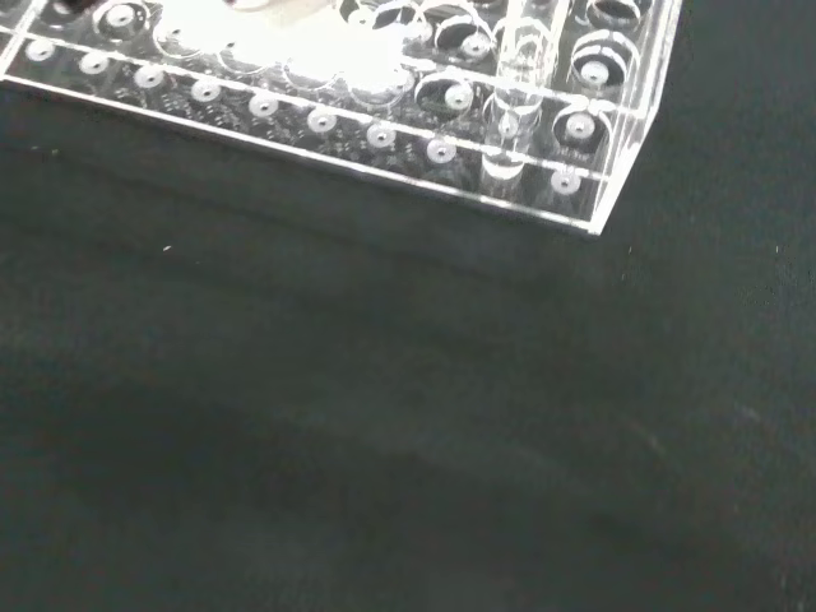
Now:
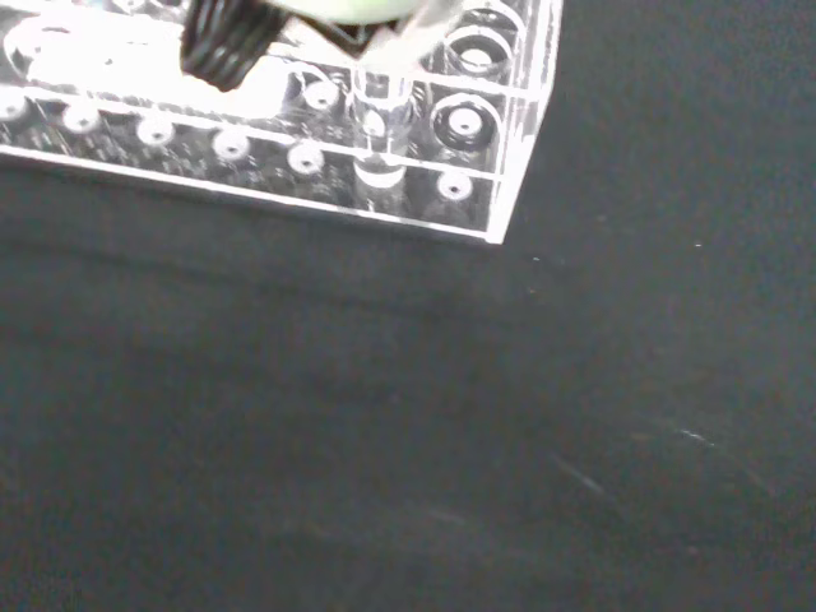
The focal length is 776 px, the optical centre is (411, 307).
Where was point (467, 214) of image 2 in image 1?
[572, 206]
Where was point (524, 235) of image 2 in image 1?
[621, 226]
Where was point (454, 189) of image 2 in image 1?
[564, 184]
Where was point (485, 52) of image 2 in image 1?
[603, 66]
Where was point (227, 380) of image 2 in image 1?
[362, 327]
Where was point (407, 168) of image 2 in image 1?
[526, 164]
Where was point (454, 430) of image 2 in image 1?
[544, 387]
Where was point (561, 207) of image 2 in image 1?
[657, 206]
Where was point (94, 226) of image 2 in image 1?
[265, 192]
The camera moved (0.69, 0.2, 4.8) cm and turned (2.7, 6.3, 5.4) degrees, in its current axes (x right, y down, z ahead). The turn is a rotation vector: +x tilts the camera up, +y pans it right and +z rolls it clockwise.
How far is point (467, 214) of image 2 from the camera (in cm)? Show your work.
Match in image 1: (572, 206)
Lens distortion: small
With the camera's turn undone = (572, 206) rotated by (-2.7, -6.3, -5.4) degrees = (476, 234)
Disparity in y = 234 − 214 = 20 px
Pixels from centre = 234 − 307 = -73 px
Depth = (focal length × move down − pixels from centre × move ahead) ÷ disparity = (776 × 0.2 − (-73) × 4.8) ÷ 20 = (155.2 − (-350.4)) ÷ 20 = 505.6 ÷ 20 = 25.3 cm
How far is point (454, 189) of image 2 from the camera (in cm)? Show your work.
Match in image 1: (564, 184)
Lens distortion: small
With the camera's turn undone = (564, 184) rotated by (-2.7, -6.3, -5.4) degrees = (466, 213)
Disparity in y = 213 − 189 = 24 px
Pixels from centre = 213 − 307 = -94 px
Depth = (focal length × move down − pixels from centre × move ahead) ÷ disparity = (776 × 0.2 − (-94) × 4.8) ÷ 24 = (155.2 − (-451.2)) ÷ 24 = 606.4 ÷ 24 = 25.3 cm
